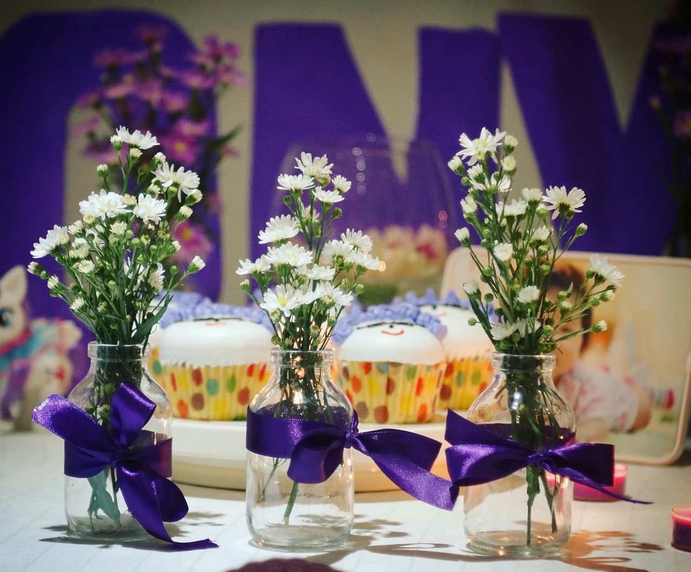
Are the camera and the white cake stand located at column 229, row 453 separated by more than 200 cm? True or false?
false
I wonder if the purple satin ribbon bow located at column 332, row 444 is further away from the camera than the surface at column 486, row 91. True or false?
false
For the surface at column 463, row 21 and the artificial flower arrangement located at column 524, row 291, which is farther from the camera?
the surface at column 463, row 21
Which is at a greater distance from the camera, the clear glass bottle vase located at column 532, row 488 or the cupcake located at column 459, row 349?
the cupcake
